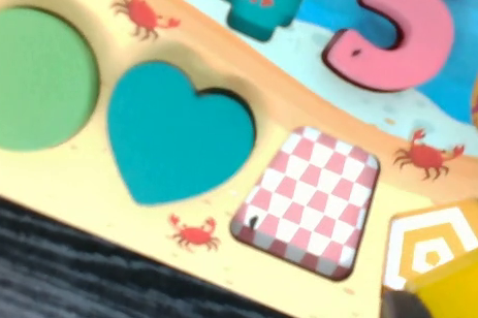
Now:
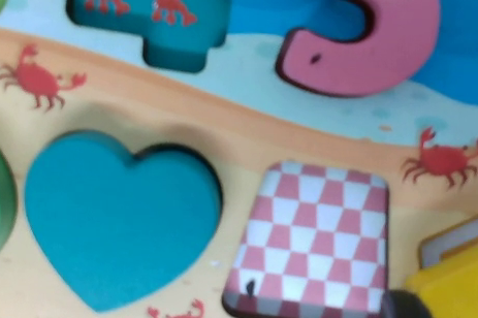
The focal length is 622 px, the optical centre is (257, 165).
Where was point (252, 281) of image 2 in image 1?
[255, 217]
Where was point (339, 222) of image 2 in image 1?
[335, 187]
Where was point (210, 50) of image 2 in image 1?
[277, 27]
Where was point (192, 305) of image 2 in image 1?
[206, 221]
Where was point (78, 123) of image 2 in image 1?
[163, 55]
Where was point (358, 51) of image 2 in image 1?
[387, 57]
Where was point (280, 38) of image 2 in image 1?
[331, 33]
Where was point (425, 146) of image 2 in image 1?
[415, 142]
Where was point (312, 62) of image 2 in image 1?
[352, 55]
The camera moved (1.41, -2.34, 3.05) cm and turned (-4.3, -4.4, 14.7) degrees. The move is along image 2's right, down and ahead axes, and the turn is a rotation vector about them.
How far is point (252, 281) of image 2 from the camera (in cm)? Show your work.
Match in image 1: (255, 217)
Lens distortion: small
With the camera's turn undone = (255, 217) rotated by (4.3, 4.4, -14.7) degrees = (310, 163)
Parallax in y = 163 - 281 = -118 px
Pixels from centre = 163 - 165 = -2 px
Depth = (focal length × move down - pixels from centre × move ahead) / parallax = (622 × (-2.34) - (-2) × 3.05) / (-118) = (-1455.48 - (-6.1)) / (-118) = -1449.38 / (-118) = 12.3 cm
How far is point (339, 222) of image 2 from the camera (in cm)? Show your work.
Match in image 1: (335, 187)
Lens distortion: small
With the camera's turn undone = (335, 187) rotated by (4.3, 4.4, -14.7) degrees = (381, 114)
Parallax in y = 114 - 222 = -108 px
Pixels from centre = 114 - 165 = -51 px
Depth = (focal length × move down - pixels from centre × move ahead) / parallax = (622 × (-2.34) - (-51) × 3.05) / (-108) = (-1455.48 - (-155.55)) / (-108) = -1299.93 / (-108) = 12.0 cm
